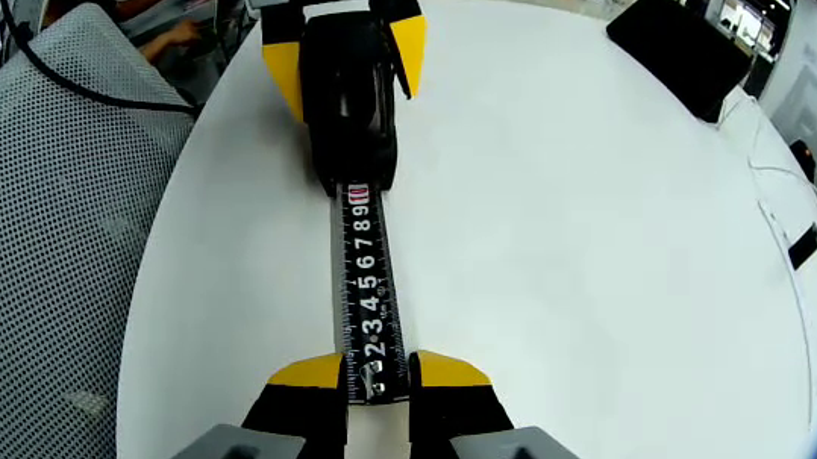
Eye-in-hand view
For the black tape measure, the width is 23 millimeters.
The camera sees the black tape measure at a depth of 116 millimeters.
